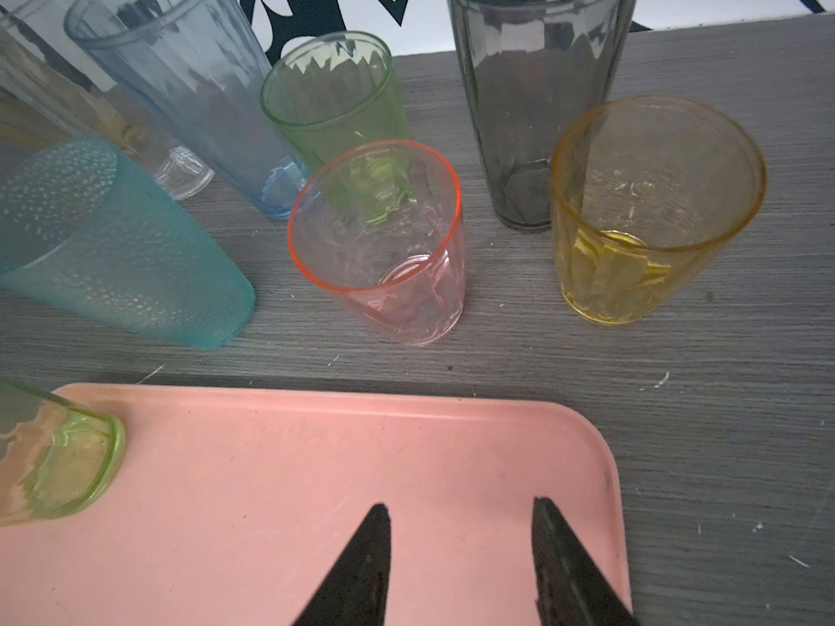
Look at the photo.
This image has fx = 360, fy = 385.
To separate the tall blue tumbler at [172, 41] from the gripper, is it good advice to move the tall blue tumbler toward the camera image's left? Format: JSON
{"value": "yes"}
In the camera image, if the gripper moves a little to the right, is it moving toward or away from the tall blue tumbler? Format: JSON
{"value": "away from"}
